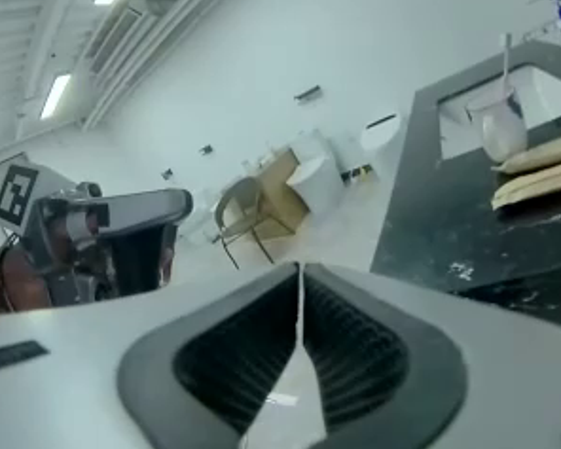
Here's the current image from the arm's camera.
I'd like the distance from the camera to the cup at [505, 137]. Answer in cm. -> 29.8 cm
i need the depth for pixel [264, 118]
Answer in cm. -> 306.3 cm
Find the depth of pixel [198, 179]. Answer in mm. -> 4150 mm
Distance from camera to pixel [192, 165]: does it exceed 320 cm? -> yes
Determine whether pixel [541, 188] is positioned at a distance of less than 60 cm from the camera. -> yes
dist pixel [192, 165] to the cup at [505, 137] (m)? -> 4.132 m
